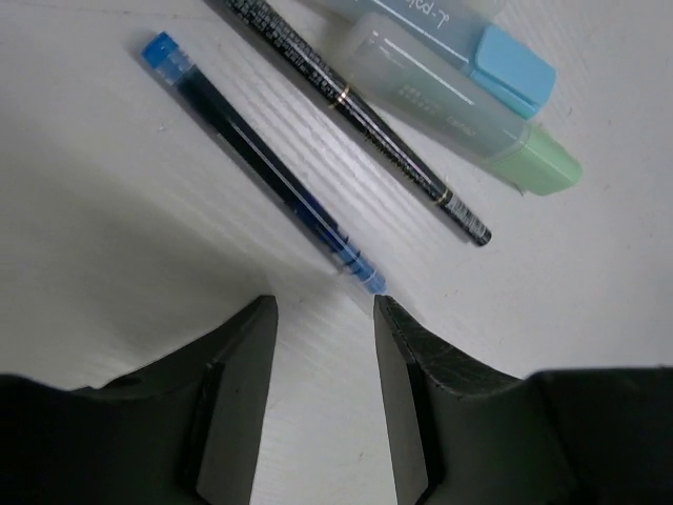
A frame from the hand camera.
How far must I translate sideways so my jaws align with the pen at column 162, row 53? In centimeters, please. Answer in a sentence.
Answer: I need to move sideways to line up with the pen at column 162, row 53, and the move is 4.2 cm left.
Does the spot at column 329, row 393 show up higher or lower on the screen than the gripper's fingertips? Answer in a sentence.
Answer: In the image, the spot at column 329, row 393 appears lower than the gripper's fingertips.
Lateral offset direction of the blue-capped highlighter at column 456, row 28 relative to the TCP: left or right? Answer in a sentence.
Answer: The lateral correction needed for the blue-capped highlighter at column 456, row 28 is to the right.
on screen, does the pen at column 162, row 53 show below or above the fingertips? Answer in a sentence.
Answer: The pen at column 162, row 53 appears above the fingertips in the shot.
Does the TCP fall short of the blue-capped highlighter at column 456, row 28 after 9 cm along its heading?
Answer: no
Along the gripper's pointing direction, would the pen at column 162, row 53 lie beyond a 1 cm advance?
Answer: yes
